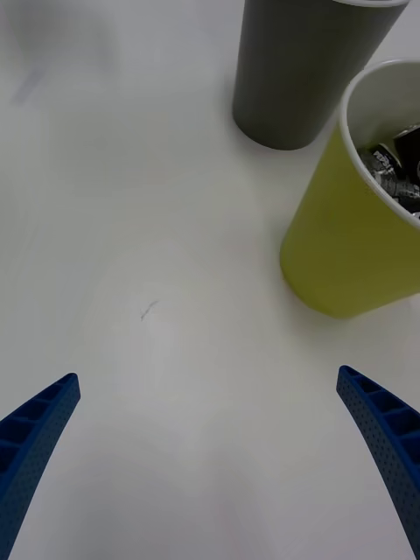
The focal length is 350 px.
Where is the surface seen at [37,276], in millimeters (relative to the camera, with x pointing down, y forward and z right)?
(-7, 397, -196)

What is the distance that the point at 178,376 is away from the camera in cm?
38.8

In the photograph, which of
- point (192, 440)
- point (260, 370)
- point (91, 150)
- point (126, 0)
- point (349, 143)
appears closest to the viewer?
point (349, 143)

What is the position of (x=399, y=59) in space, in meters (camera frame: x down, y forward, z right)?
(-0.203, 0.309, 0.176)

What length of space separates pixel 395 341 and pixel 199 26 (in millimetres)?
665

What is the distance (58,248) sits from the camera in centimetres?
41.7

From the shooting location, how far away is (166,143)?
521 mm

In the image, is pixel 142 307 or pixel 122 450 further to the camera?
pixel 142 307

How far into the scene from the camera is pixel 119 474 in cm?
33.7

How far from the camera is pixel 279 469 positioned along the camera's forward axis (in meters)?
0.369

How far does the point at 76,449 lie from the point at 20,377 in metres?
0.093

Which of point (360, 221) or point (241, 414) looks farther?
point (241, 414)

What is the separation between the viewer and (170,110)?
551 millimetres

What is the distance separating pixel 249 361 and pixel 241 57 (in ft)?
1.376

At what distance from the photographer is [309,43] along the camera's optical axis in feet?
1.274

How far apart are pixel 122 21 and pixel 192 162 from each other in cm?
33.9

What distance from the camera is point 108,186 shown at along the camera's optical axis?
46.9 cm

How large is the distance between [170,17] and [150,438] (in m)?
0.736

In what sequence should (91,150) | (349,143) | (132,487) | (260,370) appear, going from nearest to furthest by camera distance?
(349,143) → (132,487) → (260,370) → (91,150)

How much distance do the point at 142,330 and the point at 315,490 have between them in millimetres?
257

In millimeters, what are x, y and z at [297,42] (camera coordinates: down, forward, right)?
(-278, 393, 105)

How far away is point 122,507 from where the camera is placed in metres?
0.326
